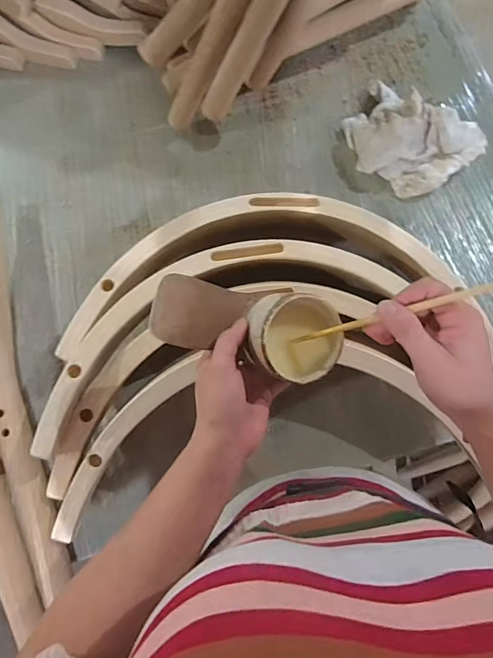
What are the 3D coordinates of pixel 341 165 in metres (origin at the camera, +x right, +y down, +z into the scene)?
(0.146, -0.249, 0.629)

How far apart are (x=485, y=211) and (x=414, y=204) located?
103 millimetres

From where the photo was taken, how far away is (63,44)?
2.202 ft

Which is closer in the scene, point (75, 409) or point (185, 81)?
point (75, 409)

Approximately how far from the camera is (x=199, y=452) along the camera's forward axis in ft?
1.180

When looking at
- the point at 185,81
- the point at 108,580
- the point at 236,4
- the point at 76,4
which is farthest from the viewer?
the point at 76,4

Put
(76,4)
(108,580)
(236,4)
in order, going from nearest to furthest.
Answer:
(108,580), (236,4), (76,4)

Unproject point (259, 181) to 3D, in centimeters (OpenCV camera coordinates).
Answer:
(2.0, -22.3, 62.9)

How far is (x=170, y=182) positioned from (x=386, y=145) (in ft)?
1.045

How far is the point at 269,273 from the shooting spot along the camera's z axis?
52.1 centimetres

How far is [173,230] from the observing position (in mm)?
545

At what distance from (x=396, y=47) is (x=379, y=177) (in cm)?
24.3

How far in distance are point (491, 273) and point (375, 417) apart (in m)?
0.261

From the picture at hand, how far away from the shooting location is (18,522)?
52.3 centimetres

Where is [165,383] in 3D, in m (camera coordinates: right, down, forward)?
(-0.093, 0.061, 0.512)

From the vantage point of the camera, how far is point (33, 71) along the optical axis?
27.08 inches

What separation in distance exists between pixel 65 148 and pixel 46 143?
3.3cm

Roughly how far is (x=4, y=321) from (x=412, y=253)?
0.539 metres

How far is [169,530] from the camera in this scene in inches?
13.78

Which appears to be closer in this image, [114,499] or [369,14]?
[114,499]

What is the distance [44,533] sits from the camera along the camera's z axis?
52.3 cm

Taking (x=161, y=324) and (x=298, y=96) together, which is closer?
(x=161, y=324)

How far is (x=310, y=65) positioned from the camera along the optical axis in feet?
2.188
